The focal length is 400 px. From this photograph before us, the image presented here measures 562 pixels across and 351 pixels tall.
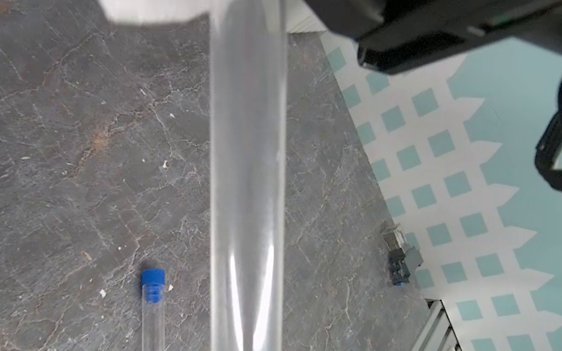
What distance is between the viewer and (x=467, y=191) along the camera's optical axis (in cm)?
61.4

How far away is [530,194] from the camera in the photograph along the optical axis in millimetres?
575

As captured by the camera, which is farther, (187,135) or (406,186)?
(406,186)

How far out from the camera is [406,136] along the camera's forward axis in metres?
0.645

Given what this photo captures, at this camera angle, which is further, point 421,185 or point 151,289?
point 421,185

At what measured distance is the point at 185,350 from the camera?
27.4 cm

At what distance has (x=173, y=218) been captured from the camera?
310 mm

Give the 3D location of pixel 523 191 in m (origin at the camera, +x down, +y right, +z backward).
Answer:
(0.025, 0.319, -0.579)

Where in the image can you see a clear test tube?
(246, 230)

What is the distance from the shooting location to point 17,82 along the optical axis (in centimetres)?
25.2

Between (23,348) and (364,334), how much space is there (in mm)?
363

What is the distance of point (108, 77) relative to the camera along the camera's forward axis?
0.311m

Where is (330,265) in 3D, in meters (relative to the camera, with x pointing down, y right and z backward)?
(0.097, 0.054, -0.457)

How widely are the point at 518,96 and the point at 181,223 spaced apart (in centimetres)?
47.0

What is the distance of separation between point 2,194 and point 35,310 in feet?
0.217

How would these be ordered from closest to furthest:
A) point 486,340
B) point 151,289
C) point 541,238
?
1. point 151,289
2. point 541,238
3. point 486,340

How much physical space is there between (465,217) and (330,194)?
0.236 m

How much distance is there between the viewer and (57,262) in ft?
0.749
